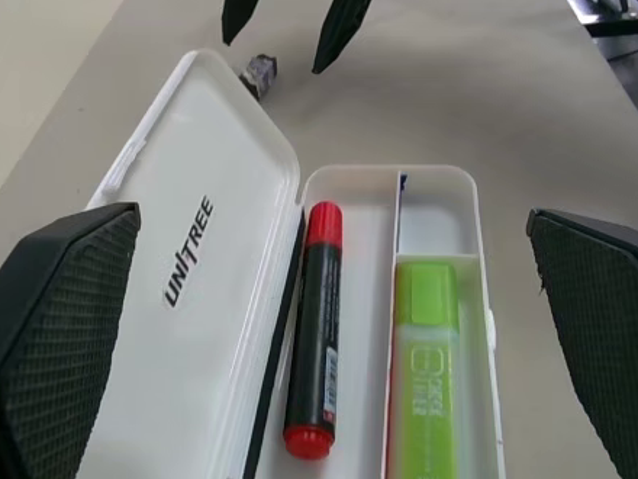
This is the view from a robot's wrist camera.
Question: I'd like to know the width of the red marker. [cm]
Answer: 1.7cm

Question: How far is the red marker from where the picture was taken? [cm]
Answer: 22.7cm

